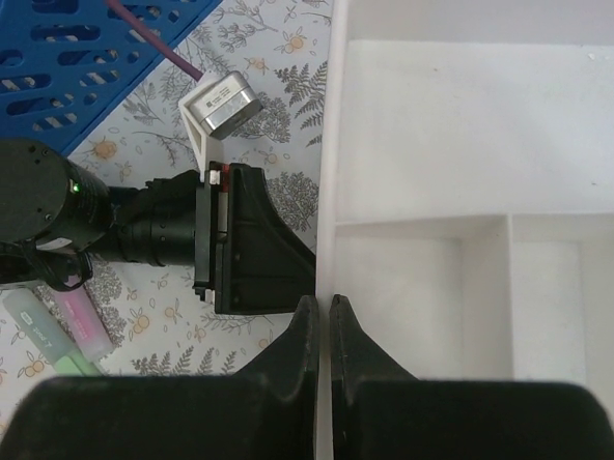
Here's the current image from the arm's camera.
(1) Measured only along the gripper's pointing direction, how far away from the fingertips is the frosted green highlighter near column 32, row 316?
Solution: 0.098 metres.
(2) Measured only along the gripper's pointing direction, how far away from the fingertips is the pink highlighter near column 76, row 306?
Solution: 0.104 metres.
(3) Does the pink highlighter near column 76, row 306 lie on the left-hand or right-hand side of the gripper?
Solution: Left.
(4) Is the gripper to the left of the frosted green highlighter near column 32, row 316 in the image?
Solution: No.
